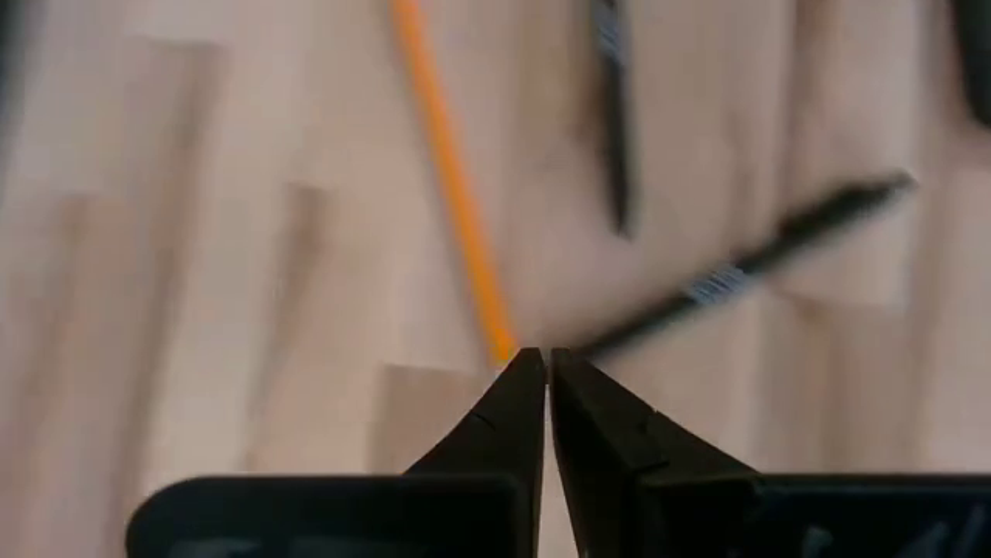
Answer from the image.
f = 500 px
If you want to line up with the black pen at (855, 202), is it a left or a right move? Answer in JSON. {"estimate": "right"}
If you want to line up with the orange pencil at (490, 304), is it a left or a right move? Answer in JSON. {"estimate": "left"}
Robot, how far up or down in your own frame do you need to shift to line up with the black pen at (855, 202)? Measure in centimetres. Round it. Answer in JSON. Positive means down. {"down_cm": -2}
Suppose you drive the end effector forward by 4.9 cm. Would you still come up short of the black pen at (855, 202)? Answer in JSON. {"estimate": true}
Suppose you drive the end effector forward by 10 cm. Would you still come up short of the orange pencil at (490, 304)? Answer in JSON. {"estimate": false}
